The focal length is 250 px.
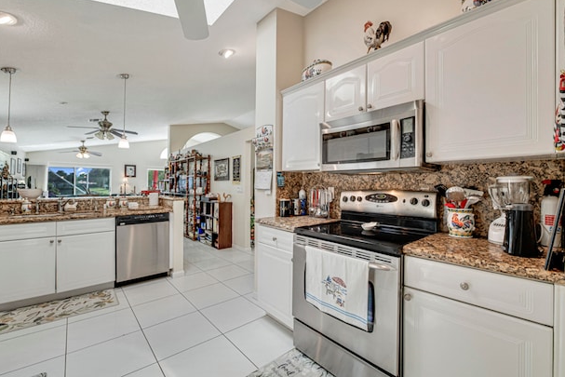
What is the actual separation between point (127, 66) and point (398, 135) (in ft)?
11.6

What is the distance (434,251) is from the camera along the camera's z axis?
50.3 inches

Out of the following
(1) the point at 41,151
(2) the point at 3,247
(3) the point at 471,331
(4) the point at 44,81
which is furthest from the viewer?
(1) the point at 41,151

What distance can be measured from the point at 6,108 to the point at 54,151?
5739mm

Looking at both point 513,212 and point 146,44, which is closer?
point 513,212

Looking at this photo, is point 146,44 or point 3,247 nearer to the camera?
point 3,247

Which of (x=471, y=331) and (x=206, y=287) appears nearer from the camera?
(x=471, y=331)

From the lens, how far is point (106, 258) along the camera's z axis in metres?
2.93

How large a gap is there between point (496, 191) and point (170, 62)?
369 cm

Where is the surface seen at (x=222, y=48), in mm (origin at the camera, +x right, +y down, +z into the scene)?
(-743, -1733, 3148)

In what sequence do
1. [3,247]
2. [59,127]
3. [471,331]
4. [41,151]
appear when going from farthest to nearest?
[41,151] → [59,127] → [3,247] → [471,331]

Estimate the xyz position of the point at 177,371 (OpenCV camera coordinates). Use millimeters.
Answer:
(-705, 1226, 1687)

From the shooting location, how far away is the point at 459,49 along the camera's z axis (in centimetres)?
145

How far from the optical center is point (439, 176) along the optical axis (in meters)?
1.82

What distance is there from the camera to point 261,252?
93.6 inches

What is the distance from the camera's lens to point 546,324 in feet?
3.27

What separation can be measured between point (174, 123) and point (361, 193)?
6.29 metres

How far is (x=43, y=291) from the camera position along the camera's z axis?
2.57m

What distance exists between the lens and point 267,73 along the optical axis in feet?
8.95

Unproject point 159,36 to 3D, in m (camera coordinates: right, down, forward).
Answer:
(-1.33, -1.64, 2.73)

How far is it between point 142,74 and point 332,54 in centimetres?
278

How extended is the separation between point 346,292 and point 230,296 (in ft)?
5.69

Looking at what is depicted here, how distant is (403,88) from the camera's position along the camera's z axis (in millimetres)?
1686
